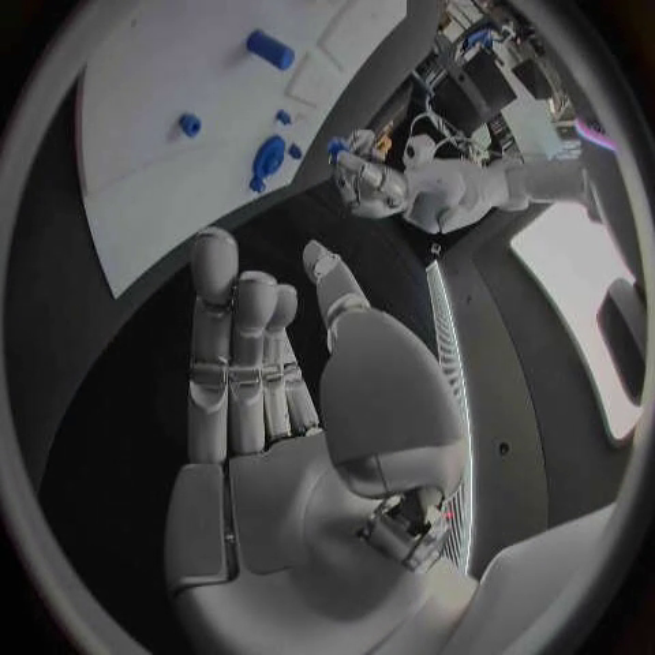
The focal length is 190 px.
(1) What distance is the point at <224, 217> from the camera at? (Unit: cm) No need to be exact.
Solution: 25 centimeters
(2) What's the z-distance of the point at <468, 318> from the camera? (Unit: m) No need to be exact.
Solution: 1.69 meters
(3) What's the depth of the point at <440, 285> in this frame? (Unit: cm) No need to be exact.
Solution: 227 centimeters
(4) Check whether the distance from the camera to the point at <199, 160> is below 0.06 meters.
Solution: nope
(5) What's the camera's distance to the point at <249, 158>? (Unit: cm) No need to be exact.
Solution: 20 centimeters
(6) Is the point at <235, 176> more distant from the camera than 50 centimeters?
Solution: nope
